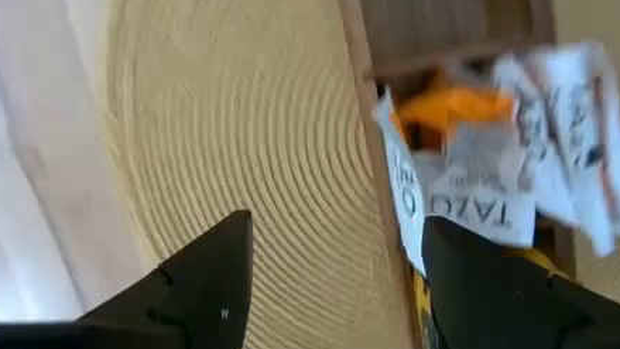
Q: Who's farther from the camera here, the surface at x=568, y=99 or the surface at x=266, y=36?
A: surface at x=266, y=36
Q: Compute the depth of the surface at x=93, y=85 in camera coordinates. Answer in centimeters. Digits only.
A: 24.6
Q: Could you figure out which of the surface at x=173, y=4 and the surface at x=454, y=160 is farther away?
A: surface at x=173, y=4
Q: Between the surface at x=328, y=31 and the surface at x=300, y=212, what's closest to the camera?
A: surface at x=328, y=31
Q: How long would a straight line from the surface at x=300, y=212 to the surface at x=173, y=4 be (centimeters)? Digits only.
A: 12.9
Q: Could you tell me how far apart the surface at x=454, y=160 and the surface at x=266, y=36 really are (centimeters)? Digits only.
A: 11.0
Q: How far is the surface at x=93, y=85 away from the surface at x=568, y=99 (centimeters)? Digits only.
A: 22.7
